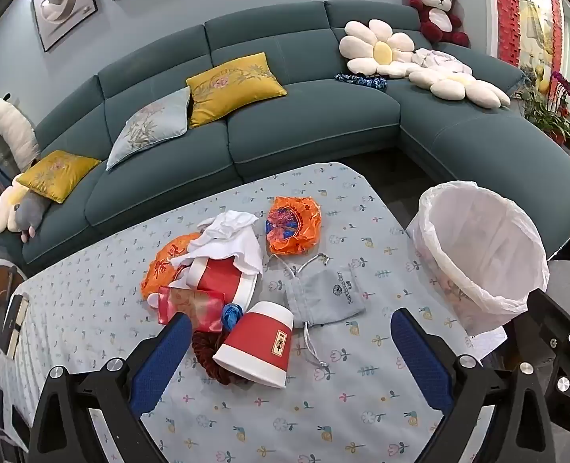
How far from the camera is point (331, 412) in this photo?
21.1 cm

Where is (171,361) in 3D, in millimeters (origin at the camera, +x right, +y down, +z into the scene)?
(-48, 54, 85)

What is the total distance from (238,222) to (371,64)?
125.5 centimetres

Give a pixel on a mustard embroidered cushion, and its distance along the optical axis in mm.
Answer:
(230,87), 901 mm

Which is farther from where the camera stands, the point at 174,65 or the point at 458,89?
the point at 174,65

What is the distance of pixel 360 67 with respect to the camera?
3.455 ft

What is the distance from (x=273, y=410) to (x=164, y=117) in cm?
107.8

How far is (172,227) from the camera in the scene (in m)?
0.472

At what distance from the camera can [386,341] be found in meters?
0.254

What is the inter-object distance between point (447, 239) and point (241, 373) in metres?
0.477

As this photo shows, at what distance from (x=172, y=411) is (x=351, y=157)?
4.265 ft

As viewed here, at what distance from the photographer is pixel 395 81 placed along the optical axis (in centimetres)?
96.0

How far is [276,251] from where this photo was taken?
35.4 centimetres

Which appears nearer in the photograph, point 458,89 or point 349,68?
point 458,89

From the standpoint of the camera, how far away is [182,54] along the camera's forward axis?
1029 millimetres

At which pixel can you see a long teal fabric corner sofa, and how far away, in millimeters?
(288, 129), 822 millimeters

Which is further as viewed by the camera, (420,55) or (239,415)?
(420,55)

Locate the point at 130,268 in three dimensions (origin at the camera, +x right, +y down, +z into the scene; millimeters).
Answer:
(-311, 71, 417)

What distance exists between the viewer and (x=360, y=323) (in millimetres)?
277
